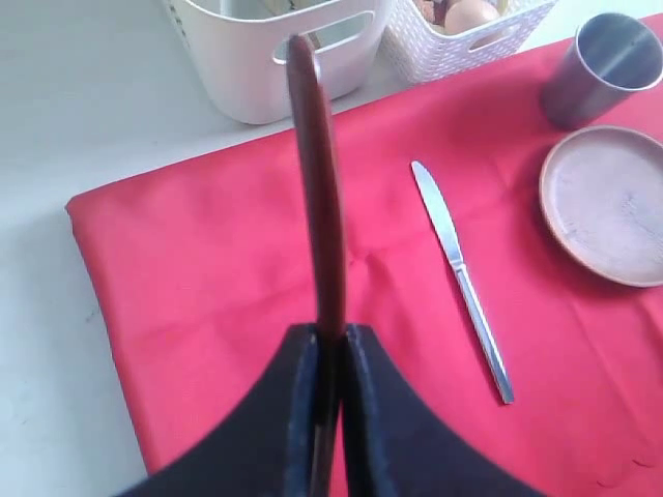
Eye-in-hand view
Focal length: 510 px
Query: From the camera, how far is the surface at 29,216 in cm?
Result: About 41.2 centimeters
Query: which is deeper the surface at 45,19 or the surface at 151,269
Result: The surface at 45,19
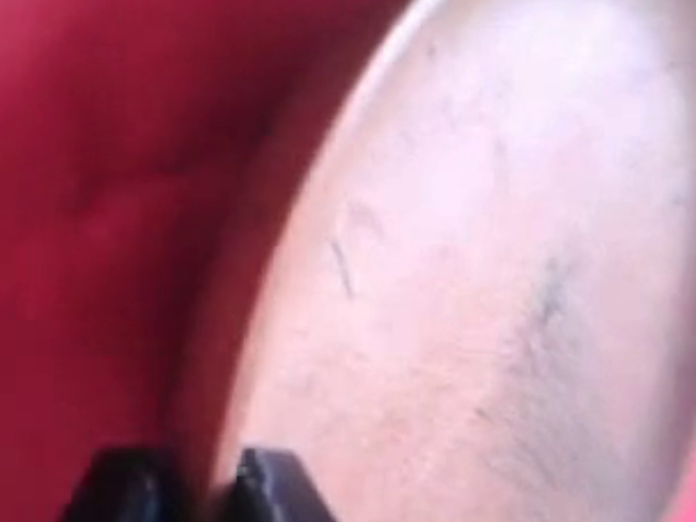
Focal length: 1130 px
Query: From the camera, how far is the surface at 237,467 in cm?
Result: About 11.0 centimeters
Query: which is deeper the surface at 692,435 or the surface at 235,401
Result: The surface at 692,435
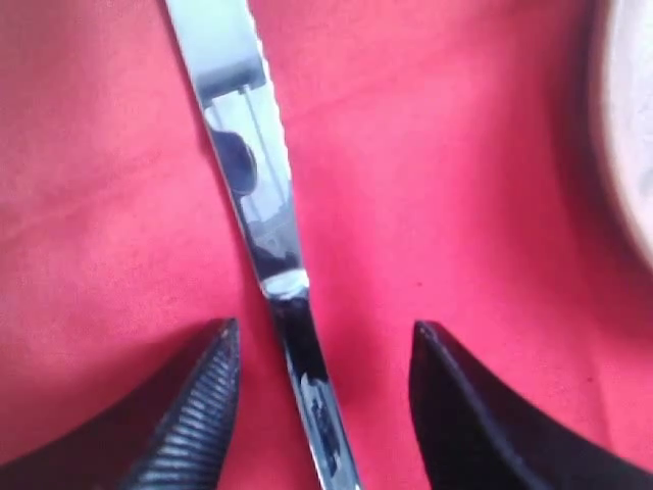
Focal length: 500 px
Query: From the camera, how far is the surface at 138,224 in cm?
Result: About 11.4 centimeters
Query: which is deeper the surface at 474,281 or the surface at 117,241
Result: The surface at 474,281
